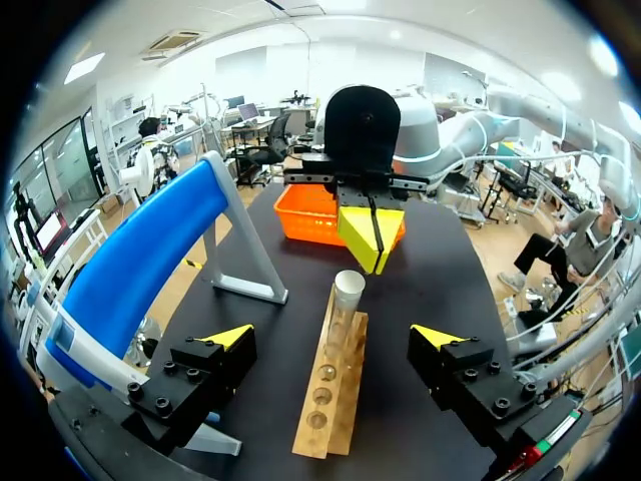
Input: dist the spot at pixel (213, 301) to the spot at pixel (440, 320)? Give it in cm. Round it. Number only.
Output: 45
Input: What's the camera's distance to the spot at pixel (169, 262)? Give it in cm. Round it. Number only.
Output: 16
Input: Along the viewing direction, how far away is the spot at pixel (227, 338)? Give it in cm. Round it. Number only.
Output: 8
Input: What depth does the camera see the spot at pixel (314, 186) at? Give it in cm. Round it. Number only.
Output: 55
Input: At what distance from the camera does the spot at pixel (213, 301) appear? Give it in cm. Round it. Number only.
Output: 37
